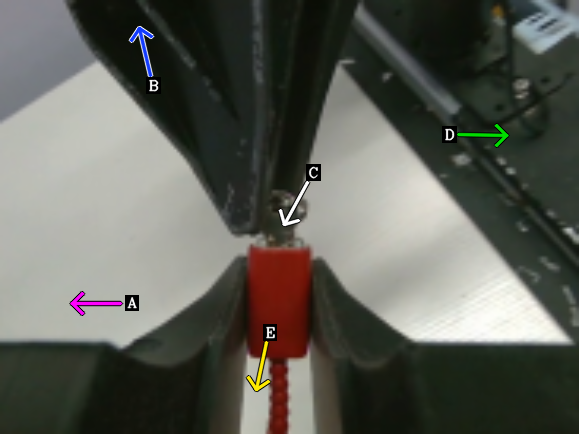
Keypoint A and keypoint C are 32.1 cm apart.
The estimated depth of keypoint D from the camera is 31.6 cm.
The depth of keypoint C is 12.5 cm.
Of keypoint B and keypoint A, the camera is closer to keypoint B.
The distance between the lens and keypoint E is 29.3 cm.
